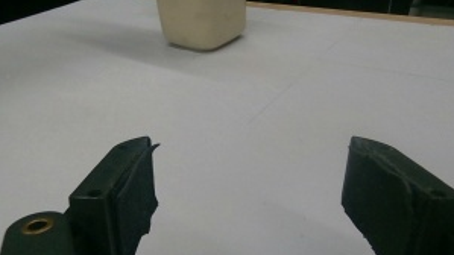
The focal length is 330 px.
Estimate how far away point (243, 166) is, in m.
0.20
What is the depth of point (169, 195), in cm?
19.0
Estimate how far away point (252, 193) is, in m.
0.19
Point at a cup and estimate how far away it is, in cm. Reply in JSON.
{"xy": [199, 6], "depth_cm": 32.7}
